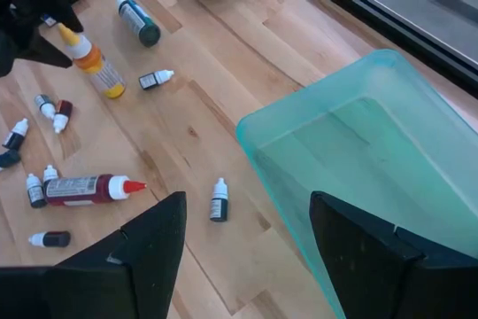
Query: Say the move that gets the fingers lined up with the orange-capped bottle at (x=89, y=60).
(A) left: 7 inches; up: 2 inches (B) left: 7 inches; down: 2 inches (C) right: 7 inches; down: 2 inches (D) right: 7 inches; up: 2 inches
Result: (A) left: 7 inches; up: 2 inches
Query: Compared with the jaws, is the translucent teal tray at (x=363, y=138) on the left or the right?
(A) left (B) right
Result: (B) right
Query: How far is the translucent teal tray at (x=363, y=138) beyond where the jaws currently end, along the gripper axis?
(A) 68 inches (B) 17 inches (C) 9 inches (D) 34 inches
Result: (C) 9 inches
Query: Align with the white cap at (x=221, y=189): left or right?
(A) right (B) left
Result: (B) left
Query: what depth is the white cap at (x=221, y=189) at
(A) 23 inches (B) 13 inches
Result: (B) 13 inches
Query: How far should I advance the hand so its fingertips are level with the orange-capped bottle at (x=89, y=60)?
(A) 1 inch (B) 11 inches (C) 2 inches (D) 5 inches
Result: (B) 11 inches
